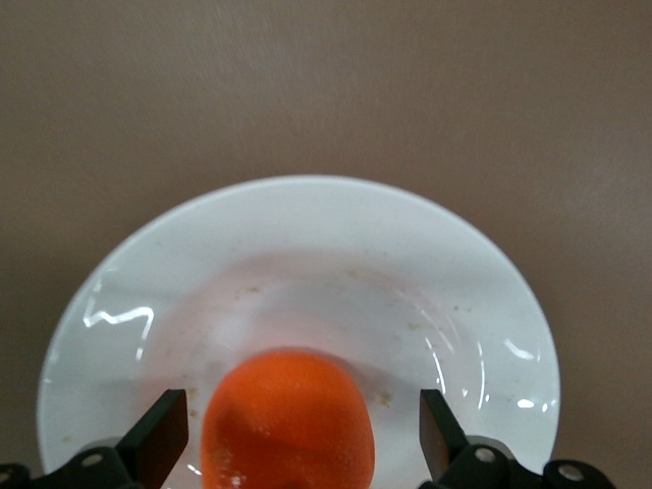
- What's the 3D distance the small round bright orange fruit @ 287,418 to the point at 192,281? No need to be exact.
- about 3 in
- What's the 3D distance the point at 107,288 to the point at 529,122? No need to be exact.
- about 8 in
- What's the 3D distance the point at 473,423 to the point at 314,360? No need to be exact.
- about 4 in
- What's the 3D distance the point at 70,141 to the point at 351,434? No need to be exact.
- about 7 in
